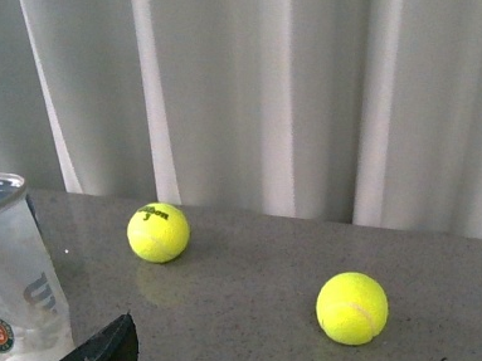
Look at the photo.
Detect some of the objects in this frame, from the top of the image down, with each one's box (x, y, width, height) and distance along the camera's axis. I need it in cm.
1. yellow tennis ball: [127, 203, 63, 60], 55.1 cm
2. yellow tennis ball: [316, 272, 72, 74], 45.0 cm

